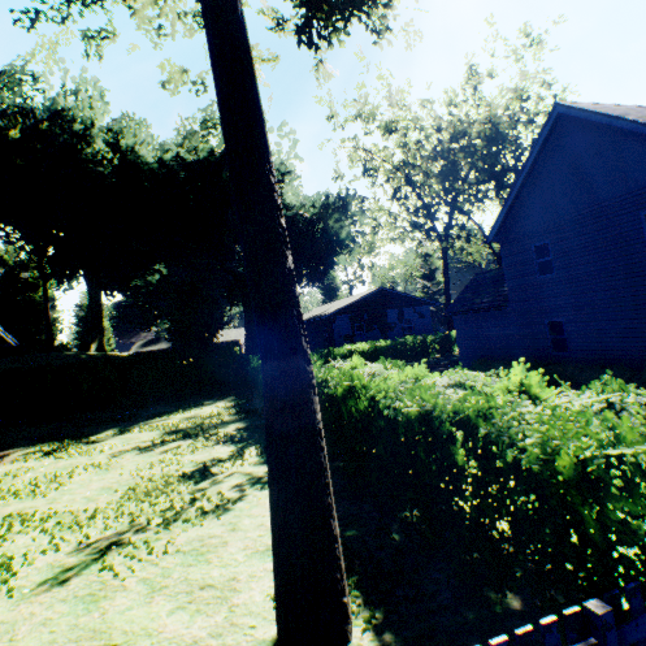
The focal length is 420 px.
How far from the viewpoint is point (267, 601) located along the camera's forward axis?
18.5ft

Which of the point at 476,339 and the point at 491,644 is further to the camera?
the point at 476,339

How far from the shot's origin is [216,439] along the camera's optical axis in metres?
14.9

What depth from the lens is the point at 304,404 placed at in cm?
476

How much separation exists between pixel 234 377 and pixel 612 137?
24.4 m

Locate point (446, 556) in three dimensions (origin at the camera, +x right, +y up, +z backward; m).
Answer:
(1.72, -3.22, -6.11)

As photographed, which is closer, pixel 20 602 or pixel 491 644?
pixel 491 644

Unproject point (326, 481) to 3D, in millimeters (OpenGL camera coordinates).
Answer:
(41, -1756, -4839)

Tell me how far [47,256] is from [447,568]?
53.3 metres

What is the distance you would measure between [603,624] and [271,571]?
4.56 meters

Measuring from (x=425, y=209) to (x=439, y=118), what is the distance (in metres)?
8.01

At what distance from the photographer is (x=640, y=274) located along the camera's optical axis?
1483 centimetres

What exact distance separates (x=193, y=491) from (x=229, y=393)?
1710cm

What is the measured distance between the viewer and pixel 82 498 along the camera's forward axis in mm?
10455

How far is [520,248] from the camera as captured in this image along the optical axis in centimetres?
1991

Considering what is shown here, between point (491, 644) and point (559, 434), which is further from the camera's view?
point (559, 434)

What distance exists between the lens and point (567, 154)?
16.7 metres

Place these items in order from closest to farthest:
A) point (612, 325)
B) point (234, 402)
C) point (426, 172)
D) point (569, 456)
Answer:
point (569, 456), point (612, 325), point (234, 402), point (426, 172)

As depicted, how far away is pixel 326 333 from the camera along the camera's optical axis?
132 feet

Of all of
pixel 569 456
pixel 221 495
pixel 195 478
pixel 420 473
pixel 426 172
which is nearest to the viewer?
pixel 569 456

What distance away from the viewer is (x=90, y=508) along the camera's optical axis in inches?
381

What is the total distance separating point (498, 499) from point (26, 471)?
1459 centimetres

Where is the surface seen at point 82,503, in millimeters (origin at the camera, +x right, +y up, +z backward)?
(-5619, -4171, -10093)
